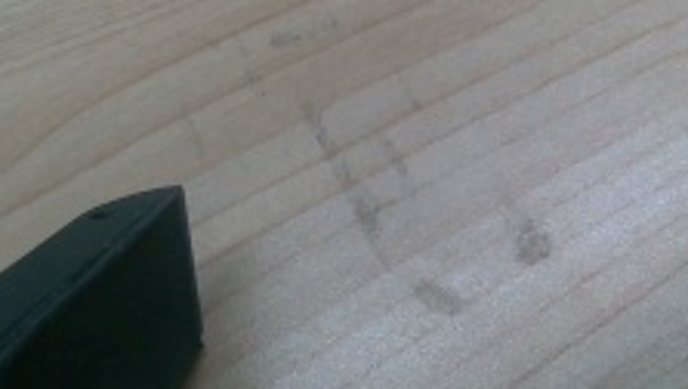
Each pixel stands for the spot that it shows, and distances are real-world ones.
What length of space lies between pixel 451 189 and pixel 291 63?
0.040 m

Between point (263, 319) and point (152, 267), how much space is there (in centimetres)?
3.3

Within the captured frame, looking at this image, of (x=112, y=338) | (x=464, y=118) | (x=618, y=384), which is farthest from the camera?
(x=464, y=118)

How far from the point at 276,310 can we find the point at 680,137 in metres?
0.076

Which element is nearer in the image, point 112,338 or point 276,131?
point 112,338

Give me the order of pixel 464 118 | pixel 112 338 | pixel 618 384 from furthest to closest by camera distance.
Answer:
pixel 464 118 → pixel 618 384 → pixel 112 338

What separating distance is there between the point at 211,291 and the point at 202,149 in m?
0.026

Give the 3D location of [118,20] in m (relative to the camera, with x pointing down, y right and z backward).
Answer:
(-0.034, -0.043, -0.138)

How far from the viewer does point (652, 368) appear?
0.098 metres

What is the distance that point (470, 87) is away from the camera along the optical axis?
0.122 metres

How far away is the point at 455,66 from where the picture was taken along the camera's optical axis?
12.4 centimetres

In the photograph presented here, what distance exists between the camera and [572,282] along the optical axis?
4.15 inches

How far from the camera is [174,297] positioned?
8.6 cm

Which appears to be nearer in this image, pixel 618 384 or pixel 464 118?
pixel 618 384

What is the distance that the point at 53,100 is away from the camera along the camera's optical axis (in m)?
0.133

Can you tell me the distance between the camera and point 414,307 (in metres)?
0.108

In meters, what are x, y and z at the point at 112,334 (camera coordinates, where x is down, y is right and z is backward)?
(0.015, -0.024, -0.075)

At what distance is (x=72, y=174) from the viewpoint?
126 mm

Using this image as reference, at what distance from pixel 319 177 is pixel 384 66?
2.5 cm

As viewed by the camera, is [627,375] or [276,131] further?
[276,131]

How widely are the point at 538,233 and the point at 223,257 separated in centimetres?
5.3

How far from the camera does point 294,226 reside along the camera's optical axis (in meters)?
0.116

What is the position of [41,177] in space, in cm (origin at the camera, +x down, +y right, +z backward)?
(-0.3, -5.2, -12.6)
